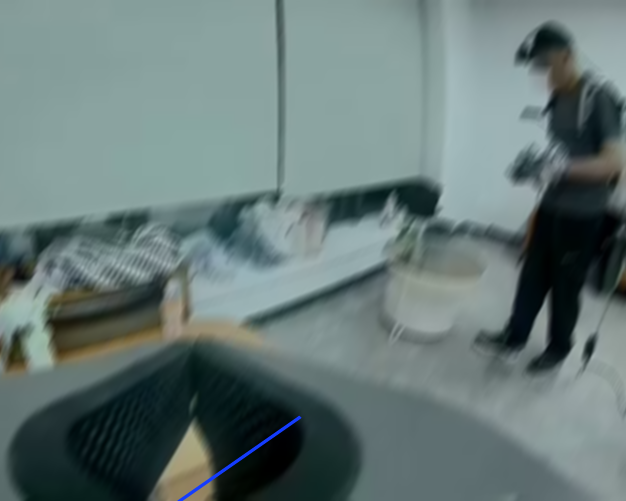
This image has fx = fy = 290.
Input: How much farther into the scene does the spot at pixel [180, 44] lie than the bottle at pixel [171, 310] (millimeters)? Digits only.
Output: 213
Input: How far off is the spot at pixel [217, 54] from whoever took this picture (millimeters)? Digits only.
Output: 1165
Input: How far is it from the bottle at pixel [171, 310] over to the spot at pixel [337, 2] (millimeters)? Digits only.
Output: 2088
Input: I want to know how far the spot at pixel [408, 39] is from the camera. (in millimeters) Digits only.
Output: 2240
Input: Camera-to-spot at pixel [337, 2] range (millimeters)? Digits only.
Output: 1596
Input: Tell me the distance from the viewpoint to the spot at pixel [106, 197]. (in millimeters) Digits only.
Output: 1037
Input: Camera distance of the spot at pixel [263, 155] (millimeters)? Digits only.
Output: 1563
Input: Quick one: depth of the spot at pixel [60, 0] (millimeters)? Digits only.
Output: 583
